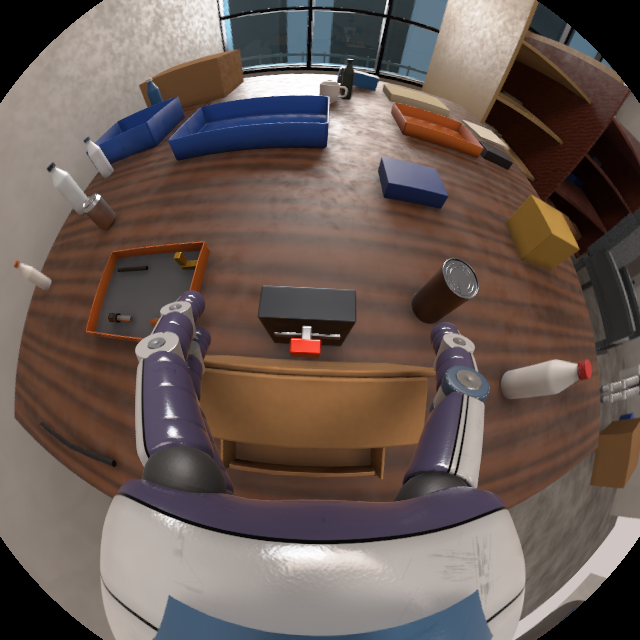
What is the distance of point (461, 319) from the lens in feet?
1.32

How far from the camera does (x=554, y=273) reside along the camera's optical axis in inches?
18.73

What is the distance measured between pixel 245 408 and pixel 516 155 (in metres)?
2.82

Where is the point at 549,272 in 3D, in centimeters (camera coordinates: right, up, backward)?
(73.2, 15.2, -47.4)

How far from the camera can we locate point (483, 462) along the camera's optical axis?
1.026ft

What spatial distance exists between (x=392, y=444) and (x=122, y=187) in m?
1.00

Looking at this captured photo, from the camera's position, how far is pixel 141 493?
0.072 feet

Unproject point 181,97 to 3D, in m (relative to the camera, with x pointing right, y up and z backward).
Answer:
(-0.755, 1.214, -0.683)

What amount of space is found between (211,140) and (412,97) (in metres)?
1.04

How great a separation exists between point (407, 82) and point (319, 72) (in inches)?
44.28

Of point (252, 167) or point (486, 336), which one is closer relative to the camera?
point (486, 336)

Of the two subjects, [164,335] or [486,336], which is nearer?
[164,335]

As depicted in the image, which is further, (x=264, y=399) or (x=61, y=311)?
(x=61, y=311)

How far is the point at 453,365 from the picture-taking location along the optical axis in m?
0.09

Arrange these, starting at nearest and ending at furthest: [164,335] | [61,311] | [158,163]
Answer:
[164,335] → [61,311] → [158,163]

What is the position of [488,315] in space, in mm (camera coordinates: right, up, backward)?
(362, 10, -410)

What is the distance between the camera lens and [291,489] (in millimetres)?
299

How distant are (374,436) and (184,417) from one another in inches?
4.79

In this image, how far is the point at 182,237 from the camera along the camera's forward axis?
43.7 cm

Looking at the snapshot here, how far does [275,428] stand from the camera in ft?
0.43

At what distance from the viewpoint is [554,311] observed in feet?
1.41

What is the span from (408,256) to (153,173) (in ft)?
2.70

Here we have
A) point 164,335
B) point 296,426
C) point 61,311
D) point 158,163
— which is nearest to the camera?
point 164,335
